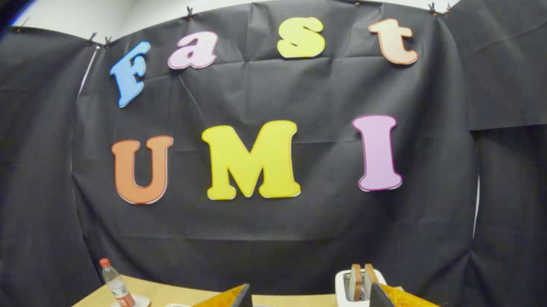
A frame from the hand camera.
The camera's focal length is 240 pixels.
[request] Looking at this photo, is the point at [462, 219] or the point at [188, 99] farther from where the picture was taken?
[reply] The point at [188, 99] is further.
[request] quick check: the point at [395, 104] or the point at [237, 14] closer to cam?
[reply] Going with the point at [395, 104].
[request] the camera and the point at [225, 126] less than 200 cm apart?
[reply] yes
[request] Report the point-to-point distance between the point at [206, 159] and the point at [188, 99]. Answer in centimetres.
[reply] Roughly 31.4 cm in a straight line.
